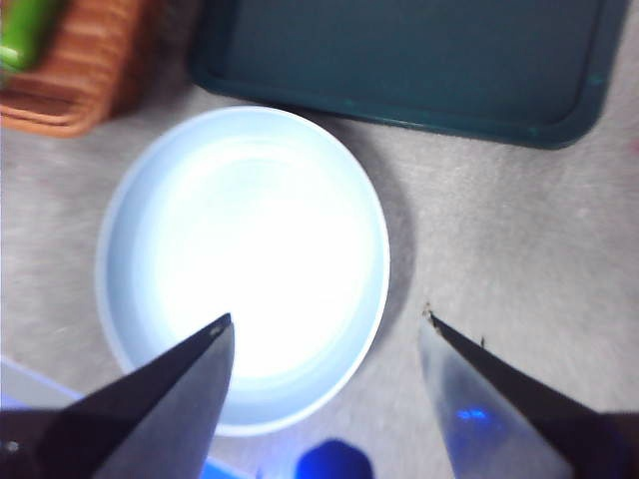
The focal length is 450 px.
fingertip-to-dark tray @ x=513, y=72 lateral offset ... Right: 10.7 cm.
the plate @ x=247, y=215 side relative to gripper (left/right) ... Left.
side shift to align with the wicker basket @ x=92, y=37 ... Left: 18.2 cm.
the wicker basket @ x=92, y=37 offset above or below gripper aim (wrist camera) ... Up: 9.1 cm.
forward fingertip travel left to the plate @ x=247, y=215 ... 17.7 cm.
approach-axis distance from the fingertips to the wicker basket @ x=92, y=37 ... 26.9 cm.
